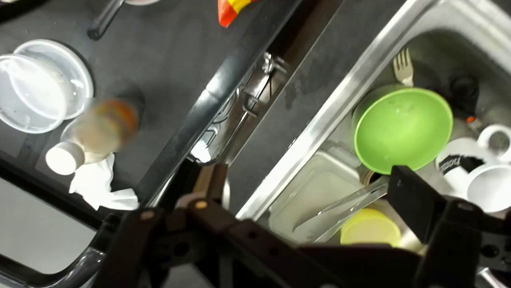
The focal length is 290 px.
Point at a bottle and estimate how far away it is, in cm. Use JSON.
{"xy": [98, 132], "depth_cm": 40.4}
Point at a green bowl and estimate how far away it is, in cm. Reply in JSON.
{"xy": [401, 123], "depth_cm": 48.6}
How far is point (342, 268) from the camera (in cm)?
8.5
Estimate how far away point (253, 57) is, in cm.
40.6
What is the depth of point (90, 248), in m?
0.492
